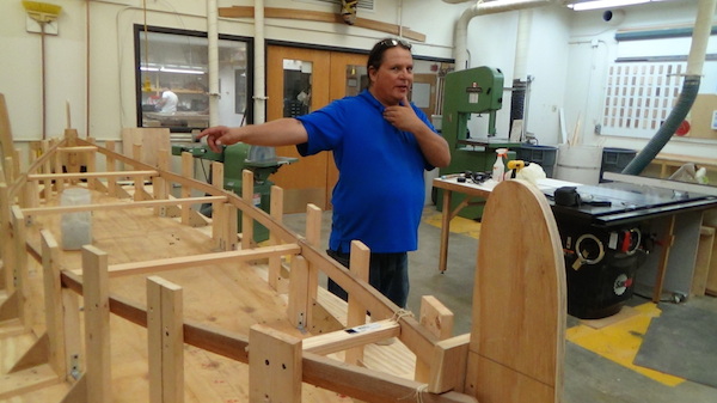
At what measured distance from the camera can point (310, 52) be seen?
623cm

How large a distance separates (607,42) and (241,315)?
7.92 m

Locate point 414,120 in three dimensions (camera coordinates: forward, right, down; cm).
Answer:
(182, 20, -29)

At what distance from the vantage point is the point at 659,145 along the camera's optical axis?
5.05 meters

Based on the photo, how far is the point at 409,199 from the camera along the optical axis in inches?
75.0

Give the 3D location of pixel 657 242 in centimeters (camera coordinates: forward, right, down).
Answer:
(390, 232, 32)

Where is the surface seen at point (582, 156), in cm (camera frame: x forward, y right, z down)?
(731, 326, -66)

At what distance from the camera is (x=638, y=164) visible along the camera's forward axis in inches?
205

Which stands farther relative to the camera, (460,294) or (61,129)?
(61,129)

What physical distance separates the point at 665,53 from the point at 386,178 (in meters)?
7.20

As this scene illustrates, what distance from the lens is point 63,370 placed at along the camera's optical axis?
5.11 ft

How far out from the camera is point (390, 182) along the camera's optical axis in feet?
6.08

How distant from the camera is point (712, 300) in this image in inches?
161

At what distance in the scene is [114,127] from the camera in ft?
16.8

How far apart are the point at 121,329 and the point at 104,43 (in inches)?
161

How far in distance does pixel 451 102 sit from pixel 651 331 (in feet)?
12.4

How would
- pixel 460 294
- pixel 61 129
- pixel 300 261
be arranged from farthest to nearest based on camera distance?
pixel 61 129 > pixel 460 294 > pixel 300 261

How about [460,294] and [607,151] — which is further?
[607,151]

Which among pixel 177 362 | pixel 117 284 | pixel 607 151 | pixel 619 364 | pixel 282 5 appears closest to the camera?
pixel 177 362

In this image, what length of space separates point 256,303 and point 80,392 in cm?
70

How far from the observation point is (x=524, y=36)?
7285 mm

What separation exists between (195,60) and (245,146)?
1.83m

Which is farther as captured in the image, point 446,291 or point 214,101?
point 214,101
